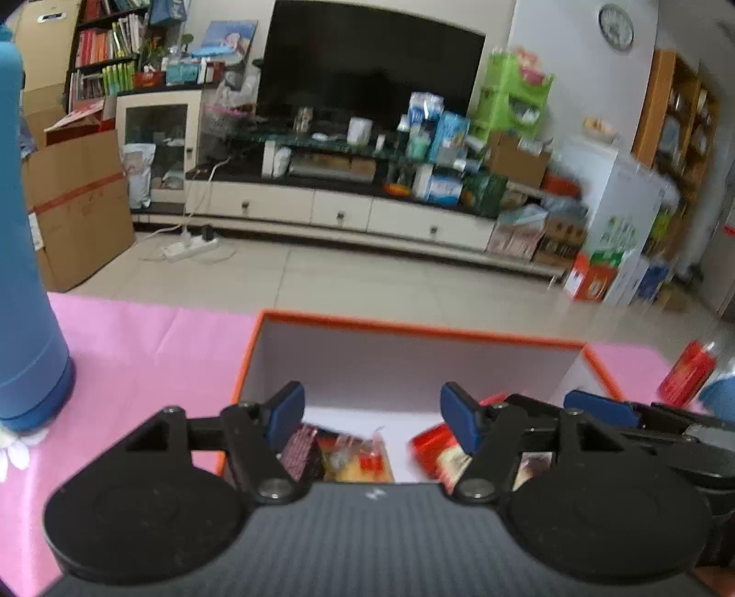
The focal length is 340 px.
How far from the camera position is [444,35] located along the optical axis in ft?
3.959

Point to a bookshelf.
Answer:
[107, 50]

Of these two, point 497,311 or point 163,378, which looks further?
point 497,311

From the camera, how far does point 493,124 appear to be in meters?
1.471

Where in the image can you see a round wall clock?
(616, 26)

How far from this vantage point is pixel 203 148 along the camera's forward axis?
1.371 m

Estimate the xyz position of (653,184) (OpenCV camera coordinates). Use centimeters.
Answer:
(157.8, -69.9, 139.8)

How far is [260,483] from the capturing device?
0.198ft

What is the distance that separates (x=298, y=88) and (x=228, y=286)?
3.345 ft

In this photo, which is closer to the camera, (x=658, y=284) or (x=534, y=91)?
(x=534, y=91)

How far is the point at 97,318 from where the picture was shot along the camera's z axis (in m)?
0.316

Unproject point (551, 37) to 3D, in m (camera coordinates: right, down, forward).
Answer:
(1.071, -1.652, 1.408)

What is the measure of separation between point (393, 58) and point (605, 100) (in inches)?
59.26

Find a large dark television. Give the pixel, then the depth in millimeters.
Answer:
(372, 64), 1308 millimeters

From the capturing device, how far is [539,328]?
1.292 m

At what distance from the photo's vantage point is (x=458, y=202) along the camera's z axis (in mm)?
1409

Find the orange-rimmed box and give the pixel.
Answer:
(413, 329)

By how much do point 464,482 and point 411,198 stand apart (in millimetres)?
1395

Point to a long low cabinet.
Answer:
[340, 211]

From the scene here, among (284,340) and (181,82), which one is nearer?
(284,340)

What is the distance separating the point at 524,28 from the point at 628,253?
1.473m

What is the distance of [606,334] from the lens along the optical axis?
140.2 centimetres
